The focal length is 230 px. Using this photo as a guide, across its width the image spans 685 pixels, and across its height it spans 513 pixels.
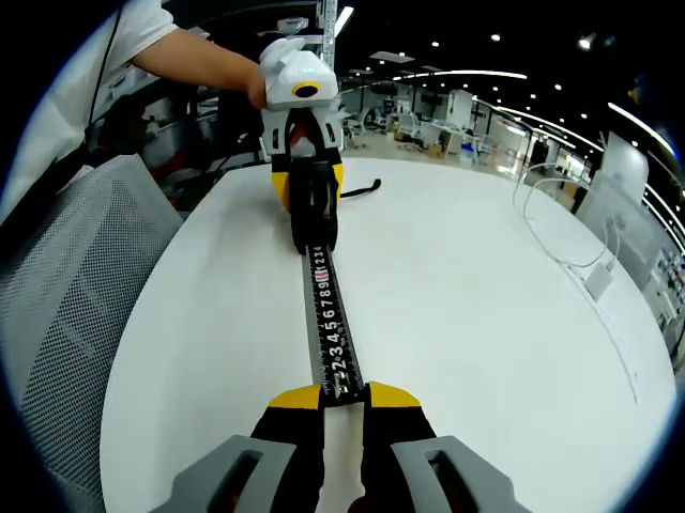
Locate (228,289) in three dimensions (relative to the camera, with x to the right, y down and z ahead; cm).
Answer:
(-10.4, 1.5, 18.2)

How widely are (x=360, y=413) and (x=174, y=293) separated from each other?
0.19 metres

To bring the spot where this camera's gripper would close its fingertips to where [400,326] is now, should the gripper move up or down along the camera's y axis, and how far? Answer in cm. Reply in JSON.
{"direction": "up", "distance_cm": 2.1}

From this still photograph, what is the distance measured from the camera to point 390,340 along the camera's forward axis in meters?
0.15

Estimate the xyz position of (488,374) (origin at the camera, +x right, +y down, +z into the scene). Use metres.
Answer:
(0.105, 0.075, 0.130)

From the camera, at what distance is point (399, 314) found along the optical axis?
172 millimetres

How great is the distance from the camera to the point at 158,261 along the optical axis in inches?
8.15

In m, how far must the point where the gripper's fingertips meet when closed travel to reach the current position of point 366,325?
0.04

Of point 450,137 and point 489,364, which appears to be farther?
point 450,137

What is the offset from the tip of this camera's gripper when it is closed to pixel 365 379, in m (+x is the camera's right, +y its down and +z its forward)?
(0.008, 0.006, 0.006)

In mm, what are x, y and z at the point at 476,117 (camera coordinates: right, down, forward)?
(3011, -3583, 3642)

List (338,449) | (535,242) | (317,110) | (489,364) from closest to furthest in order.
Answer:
(338,449), (489,364), (317,110), (535,242)

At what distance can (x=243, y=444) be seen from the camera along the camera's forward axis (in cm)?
4.8

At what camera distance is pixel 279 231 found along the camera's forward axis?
0.25 meters

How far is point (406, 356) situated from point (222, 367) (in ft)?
0.42

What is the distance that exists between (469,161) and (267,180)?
441.8 cm

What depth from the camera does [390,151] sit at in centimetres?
344.2

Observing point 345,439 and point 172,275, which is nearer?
point 345,439

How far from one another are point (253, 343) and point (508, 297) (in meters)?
0.24

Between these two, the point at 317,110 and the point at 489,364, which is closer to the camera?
the point at 489,364

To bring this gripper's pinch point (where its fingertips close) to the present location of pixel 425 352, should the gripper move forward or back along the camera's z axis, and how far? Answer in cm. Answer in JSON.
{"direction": "forward", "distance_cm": 2.2}

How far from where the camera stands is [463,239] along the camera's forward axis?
260 mm

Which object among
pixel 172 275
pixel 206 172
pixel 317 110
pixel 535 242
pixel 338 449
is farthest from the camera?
pixel 206 172

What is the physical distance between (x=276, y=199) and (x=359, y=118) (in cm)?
512.3

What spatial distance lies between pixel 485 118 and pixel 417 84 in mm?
1740

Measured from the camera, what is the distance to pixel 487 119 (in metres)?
3.57

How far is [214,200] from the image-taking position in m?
0.33
